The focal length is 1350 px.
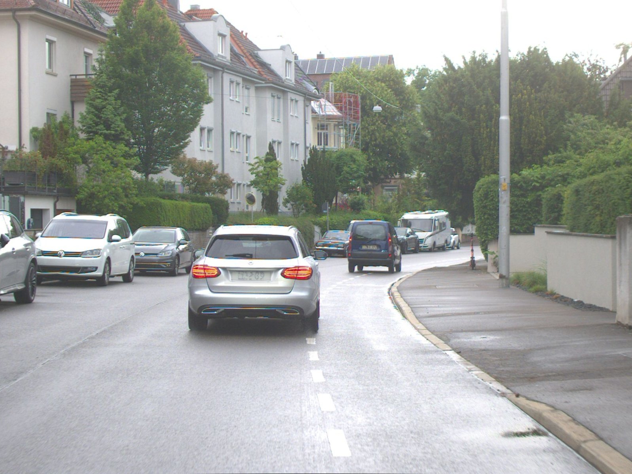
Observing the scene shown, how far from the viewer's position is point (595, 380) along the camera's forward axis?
1212 centimetres

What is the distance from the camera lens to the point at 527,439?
8994 millimetres

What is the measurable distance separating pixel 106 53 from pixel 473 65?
1728 cm

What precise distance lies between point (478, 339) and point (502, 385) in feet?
16.0

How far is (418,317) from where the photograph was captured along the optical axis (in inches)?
836

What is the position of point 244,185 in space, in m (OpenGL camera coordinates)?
(-3.99, 2.86, -75.18)

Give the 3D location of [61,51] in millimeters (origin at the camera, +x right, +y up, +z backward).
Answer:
(-10664, 7728, -56605)

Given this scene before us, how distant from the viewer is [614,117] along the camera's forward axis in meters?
53.3

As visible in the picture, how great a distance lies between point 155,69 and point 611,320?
39630 mm

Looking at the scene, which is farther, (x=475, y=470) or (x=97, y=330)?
(x=97, y=330)

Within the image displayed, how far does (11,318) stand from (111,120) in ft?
118

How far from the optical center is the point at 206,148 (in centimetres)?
7012

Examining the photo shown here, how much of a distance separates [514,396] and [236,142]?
6309 cm

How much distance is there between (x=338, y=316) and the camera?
21082 mm

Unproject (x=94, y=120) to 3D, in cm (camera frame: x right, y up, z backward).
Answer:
(-956, 499, -5828)

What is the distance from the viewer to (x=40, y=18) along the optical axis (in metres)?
53.8

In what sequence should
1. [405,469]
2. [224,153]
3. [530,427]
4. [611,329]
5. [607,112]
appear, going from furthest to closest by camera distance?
[224,153]
[607,112]
[611,329]
[530,427]
[405,469]

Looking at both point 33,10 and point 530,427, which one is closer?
point 530,427

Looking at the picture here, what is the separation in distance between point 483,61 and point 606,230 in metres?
29.8

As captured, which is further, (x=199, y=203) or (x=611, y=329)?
(x=199, y=203)

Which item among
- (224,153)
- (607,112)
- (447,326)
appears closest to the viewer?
(447,326)

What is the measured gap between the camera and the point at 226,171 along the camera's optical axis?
6487 centimetres

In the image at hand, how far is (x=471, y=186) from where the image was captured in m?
53.1
